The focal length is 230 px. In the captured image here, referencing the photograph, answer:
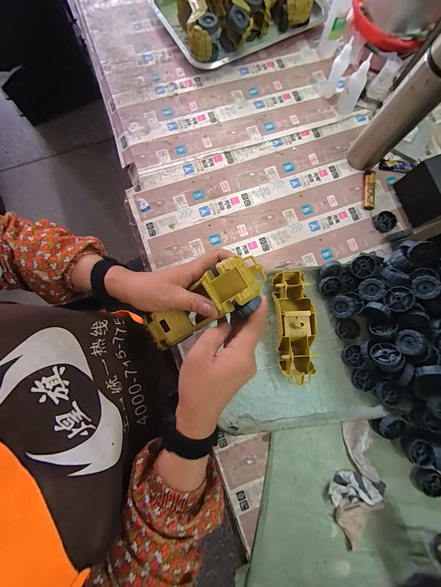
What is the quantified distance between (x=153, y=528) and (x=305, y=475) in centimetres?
25.7

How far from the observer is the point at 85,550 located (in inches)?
7.53

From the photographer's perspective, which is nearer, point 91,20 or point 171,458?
point 171,458

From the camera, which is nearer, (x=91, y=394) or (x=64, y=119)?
(x=91, y=394)

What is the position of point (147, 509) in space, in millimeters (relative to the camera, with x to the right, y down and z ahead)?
(-72, 216, 234)

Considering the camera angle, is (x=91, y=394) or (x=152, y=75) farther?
(x=152, y=75)

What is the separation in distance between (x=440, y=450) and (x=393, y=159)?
1.728 feet

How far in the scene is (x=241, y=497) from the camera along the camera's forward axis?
14.40 inches

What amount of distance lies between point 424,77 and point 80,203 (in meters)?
1.421

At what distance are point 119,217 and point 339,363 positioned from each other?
1239mm

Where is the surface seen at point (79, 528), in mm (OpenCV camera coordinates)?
(-118, 196, 195)

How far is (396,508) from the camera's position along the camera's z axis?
37.0 centimetres

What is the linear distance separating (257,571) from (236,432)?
192mm

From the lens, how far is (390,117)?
0.371 m

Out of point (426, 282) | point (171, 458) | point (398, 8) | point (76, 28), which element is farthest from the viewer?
point (76, 28)

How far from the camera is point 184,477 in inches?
9.44

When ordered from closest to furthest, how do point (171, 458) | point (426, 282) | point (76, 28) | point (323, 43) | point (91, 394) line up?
point (171, 458)
point (91, 394)
point (426, 282)
point (323, 43)
point (76, 28)

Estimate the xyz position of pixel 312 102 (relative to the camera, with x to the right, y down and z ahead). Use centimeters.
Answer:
(19.6, -40.8, 49.9)

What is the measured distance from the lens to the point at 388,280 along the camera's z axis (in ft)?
1.266

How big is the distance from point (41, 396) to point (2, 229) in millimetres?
219

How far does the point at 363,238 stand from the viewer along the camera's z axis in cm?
45.3

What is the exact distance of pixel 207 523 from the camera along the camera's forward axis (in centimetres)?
25.0

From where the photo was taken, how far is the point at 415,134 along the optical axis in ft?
1.554
